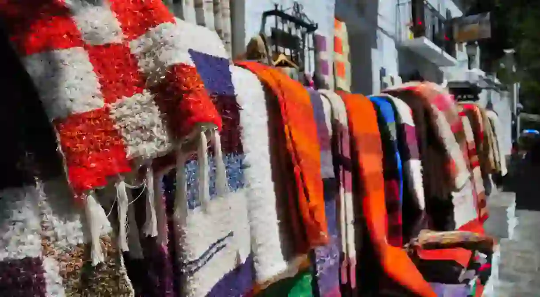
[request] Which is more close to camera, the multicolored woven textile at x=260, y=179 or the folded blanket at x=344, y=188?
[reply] multicolored woven textile
